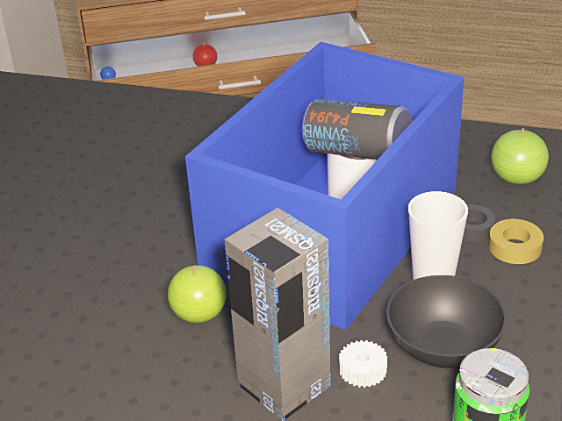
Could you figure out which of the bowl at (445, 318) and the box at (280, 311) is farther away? The bowl
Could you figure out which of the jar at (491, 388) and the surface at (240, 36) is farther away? The surface at (240, 36)
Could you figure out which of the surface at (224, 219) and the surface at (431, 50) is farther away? The surface at (431, 50)
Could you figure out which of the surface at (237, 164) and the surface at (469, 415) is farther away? The surface at (237, 164)
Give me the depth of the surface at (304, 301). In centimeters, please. ~96.1 cm
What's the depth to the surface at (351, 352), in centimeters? ~107.7 cm
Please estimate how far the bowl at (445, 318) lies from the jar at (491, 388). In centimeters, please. ~21.3 cm
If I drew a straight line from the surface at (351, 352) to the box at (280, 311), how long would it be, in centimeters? ~16.5 cm
